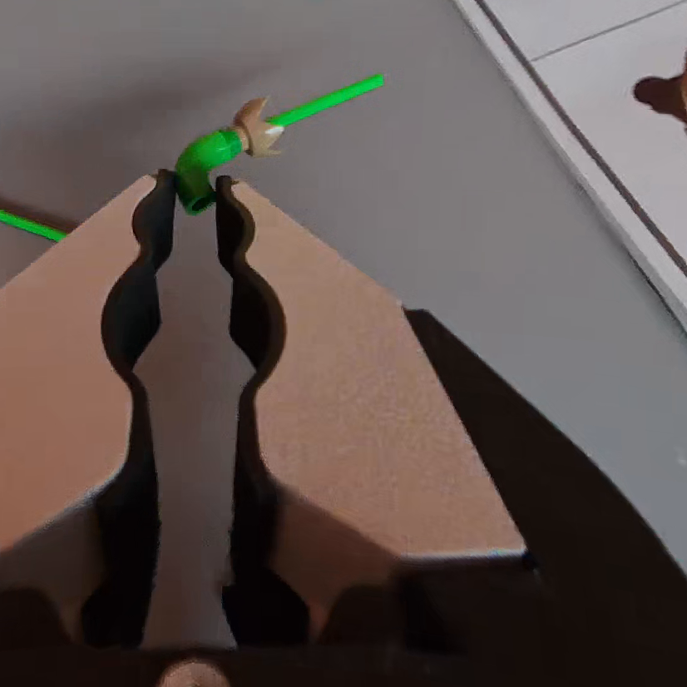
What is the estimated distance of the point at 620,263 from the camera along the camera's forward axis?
189mm

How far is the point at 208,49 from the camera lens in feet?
0.638

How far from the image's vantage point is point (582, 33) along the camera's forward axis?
0.665ft

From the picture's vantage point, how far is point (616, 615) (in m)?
0.070

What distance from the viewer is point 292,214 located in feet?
0.606

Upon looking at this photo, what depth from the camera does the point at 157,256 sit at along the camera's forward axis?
0.121m
